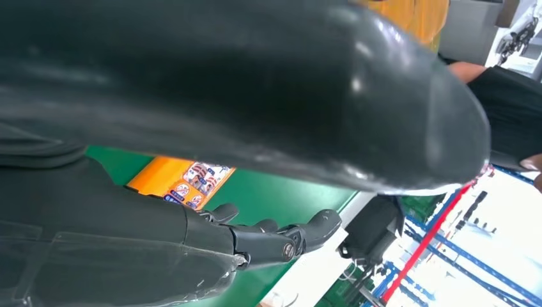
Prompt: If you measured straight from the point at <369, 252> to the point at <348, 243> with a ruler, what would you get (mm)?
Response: 79 mm

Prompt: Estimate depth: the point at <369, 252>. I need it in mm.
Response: 1034 mm

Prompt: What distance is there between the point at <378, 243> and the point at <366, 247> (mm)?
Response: 48 mm

